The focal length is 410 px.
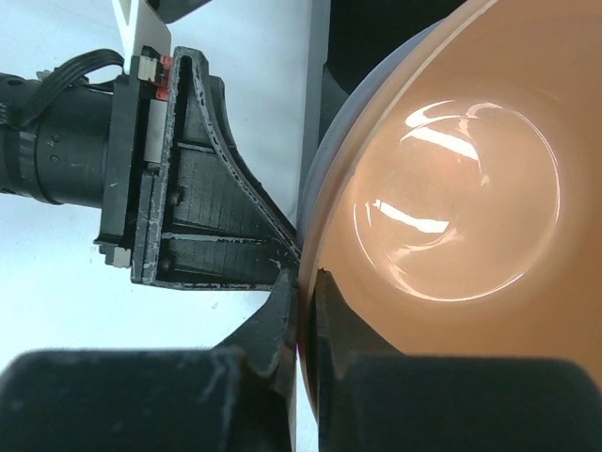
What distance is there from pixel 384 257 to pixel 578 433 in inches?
6.74

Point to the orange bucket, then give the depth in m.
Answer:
[476,188], 0.195 m

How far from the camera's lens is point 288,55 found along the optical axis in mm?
499

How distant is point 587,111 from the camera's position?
0.178 meters

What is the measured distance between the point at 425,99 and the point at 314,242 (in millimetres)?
96

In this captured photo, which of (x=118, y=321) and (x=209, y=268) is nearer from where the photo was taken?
(x=209, y=268)

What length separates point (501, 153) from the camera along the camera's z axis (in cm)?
19.1

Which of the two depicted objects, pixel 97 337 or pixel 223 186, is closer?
pixel 223 186

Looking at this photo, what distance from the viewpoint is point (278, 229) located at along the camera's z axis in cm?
20.6

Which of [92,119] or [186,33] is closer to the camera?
[92,119]

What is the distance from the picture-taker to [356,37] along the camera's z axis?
1.112 feet

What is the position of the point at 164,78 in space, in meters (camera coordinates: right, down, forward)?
(-0.061, -0.065, 0.182)

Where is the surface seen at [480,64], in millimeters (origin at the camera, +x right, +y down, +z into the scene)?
(73, -66, 163)

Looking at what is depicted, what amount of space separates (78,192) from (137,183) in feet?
0.108

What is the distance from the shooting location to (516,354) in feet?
0.654

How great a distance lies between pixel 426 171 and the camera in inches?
7.50

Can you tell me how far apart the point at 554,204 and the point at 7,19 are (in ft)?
1.888

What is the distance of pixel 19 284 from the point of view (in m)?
0.453
